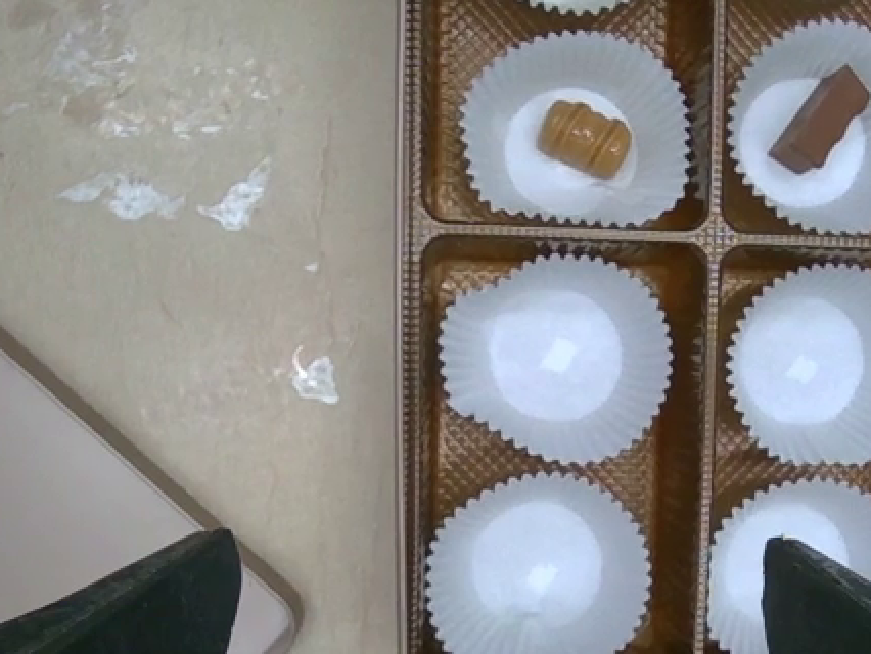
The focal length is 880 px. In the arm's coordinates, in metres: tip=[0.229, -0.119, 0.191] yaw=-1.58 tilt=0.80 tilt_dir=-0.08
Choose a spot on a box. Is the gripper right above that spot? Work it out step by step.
Box: at (409, 426)
Going straight down, the gripper lands at: (482, 458)
Error right in the image ≈ -0.023 m
Error up in the image ≈ 0.014 m
Image right, in the arm's axes = (cos(yaw), sin(yaw)) = (cos(-1.58), sin(-1.58)) = (-0.009, -1.000)
Image up, in the arm's axes = (-sin(yaw), cos(yaw)) = (1.000, -0.009)
Move = error right · image right + error up · image up = -0.023 · (-0.009, -1.000) + 0.014 · (1.000, -0.009) = (0.014, 0.023) m
Goal = tip + move = (0.229, -0.119) + (0.014, 0.023) = (0.243, -0.096) m
Distance to move = √(0.014² + 0.023²) = 0.027 m
Lined up (within 0.02 m)? 0.027 ≥ 0.02, so no
